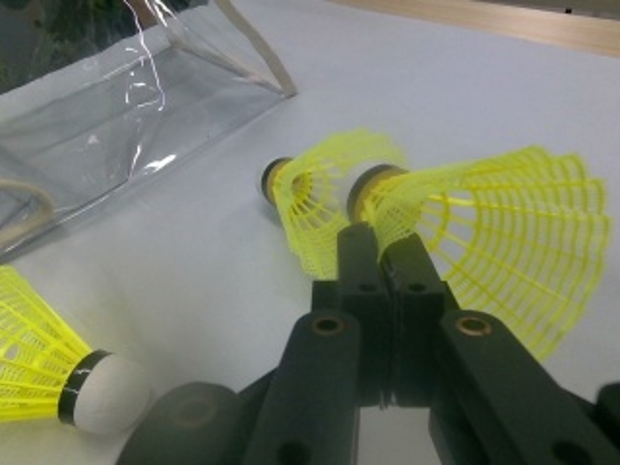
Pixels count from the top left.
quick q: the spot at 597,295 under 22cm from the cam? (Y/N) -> Y
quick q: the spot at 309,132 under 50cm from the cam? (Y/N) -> Y
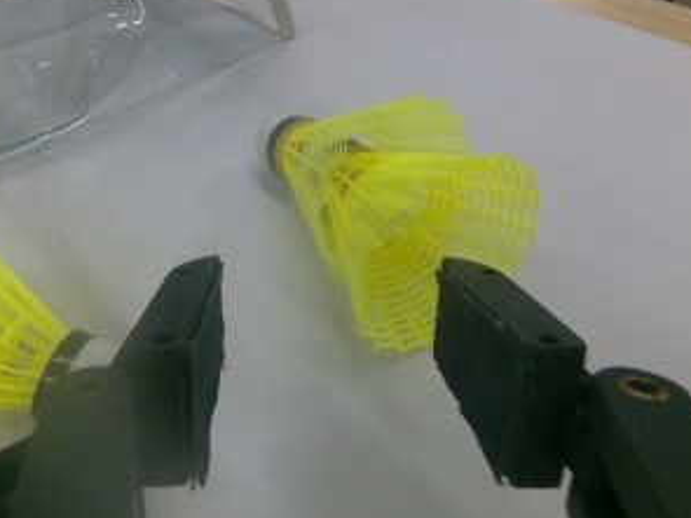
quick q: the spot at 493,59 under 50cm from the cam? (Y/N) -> Y
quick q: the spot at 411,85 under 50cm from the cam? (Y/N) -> Y
